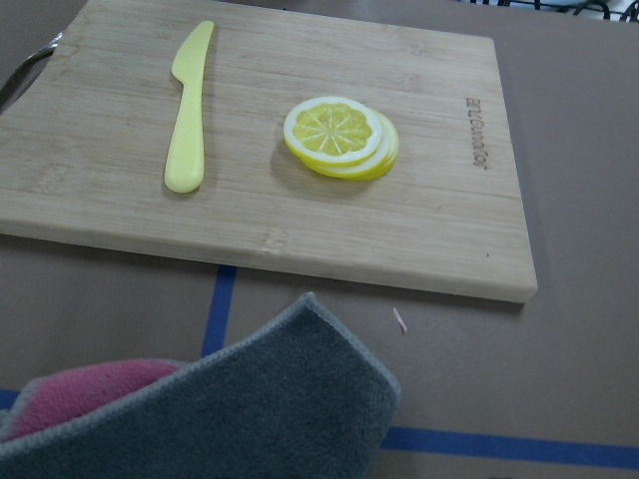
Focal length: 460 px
What distance separates pixel (17, 257) from the camera?
A: 25.0 cm
B: 53.7 cm
=> A: 25.0 cm
Could you estimate how far pixel (277, 280) is from the camera?
A: 25.4 cm
B: 36.8 cm
=> A: 25.4 cm
Pixel (53, 30) and pixel (465, 317): which one is nearer to the camera?
A: pixel (465, 317)
B: pixel (53, 30)
=> A: pixel (465, 317)
Distance of pixel (280, 181) from the lens?
A: 14.7 cm
B: 27.4 cm
C: 51.0 cm
=> B: 27.4 cm
Estimate depth: pixel (441, 369).
A: 3.6 cm
B: 23.2 cm
C: 6.7 cm
D: 12.5 cm
=> B: 23.2 cm
Compute the depth of pixel (151, 325) in camera coordinates.
A: 16.3 cm
B: 23.5 cm
=> B: 23.5 cm
Say how far pixel (277, 280) is from pixel (465, 317).
A: 10.4 cm
B: 5.7 cm
=> A: 10.4 cm
